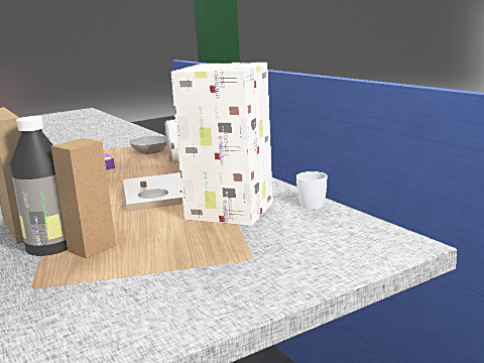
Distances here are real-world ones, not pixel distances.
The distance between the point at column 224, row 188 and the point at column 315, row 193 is 5.5 inches.
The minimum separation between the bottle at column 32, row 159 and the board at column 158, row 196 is 4.5 inches.
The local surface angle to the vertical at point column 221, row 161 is 0°.
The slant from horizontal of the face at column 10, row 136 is 90°.
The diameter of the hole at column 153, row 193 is 2.0 inches.
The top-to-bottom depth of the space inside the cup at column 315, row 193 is 1.7 inches.
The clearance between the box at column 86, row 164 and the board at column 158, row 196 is 4.3 inches.
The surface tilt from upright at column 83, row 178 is 0°.
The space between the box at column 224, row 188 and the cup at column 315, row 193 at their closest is 1.5 inches.
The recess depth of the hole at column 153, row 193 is 0.3 inches.
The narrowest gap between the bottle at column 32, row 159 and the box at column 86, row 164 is 0.3 inches.
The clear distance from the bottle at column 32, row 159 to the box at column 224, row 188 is 6.2 inches.
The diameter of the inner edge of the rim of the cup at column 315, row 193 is 1.7 inches.
